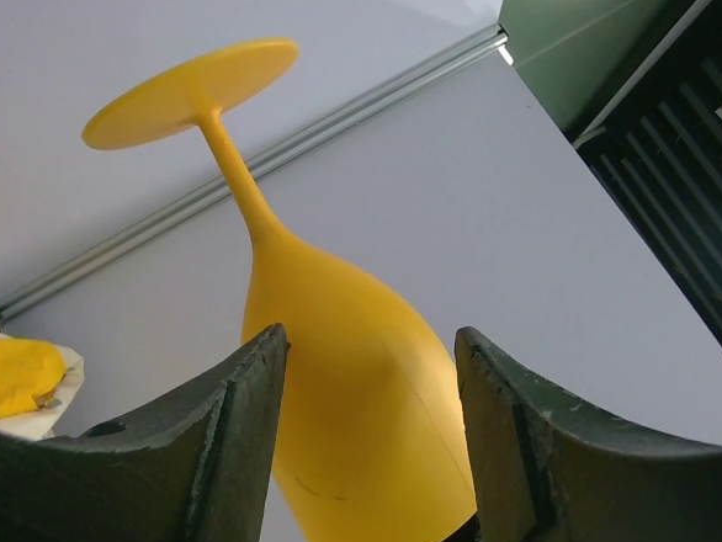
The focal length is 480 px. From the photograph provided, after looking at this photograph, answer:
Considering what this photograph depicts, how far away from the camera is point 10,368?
24.32 inches

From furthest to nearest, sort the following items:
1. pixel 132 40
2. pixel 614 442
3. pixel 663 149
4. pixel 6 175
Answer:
pixel 663 149
pixel 6 175
pixel 132 40
pixel 614 442

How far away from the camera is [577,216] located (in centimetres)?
75.0

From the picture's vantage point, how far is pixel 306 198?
79.1 centimetres

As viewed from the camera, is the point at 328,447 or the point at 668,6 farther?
the point at 668,6

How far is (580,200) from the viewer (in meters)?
0.754

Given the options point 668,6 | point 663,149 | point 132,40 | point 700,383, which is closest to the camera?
point 132,40

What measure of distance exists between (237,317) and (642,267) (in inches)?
25.03

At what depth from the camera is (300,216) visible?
2.582ft

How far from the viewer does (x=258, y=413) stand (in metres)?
0.112

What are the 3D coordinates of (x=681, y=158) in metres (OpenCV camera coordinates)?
(1.563, -0.549, 2.299)

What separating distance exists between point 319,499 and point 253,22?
542mm

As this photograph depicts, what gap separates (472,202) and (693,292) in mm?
2443

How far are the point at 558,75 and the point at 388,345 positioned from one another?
5.887ft

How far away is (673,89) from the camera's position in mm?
2222

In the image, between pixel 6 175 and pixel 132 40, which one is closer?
pixel 132 40

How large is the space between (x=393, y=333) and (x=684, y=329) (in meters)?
0.722

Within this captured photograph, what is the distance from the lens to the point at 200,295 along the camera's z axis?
783mm

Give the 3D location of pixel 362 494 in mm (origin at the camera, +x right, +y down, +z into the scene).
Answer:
(1, 71, 151)

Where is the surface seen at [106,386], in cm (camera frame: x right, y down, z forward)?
(-40.7, 18.4, 76.8)

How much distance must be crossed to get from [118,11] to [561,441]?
0.539m

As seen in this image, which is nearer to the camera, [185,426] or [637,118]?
[185,426]

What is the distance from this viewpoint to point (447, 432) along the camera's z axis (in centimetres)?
15.4
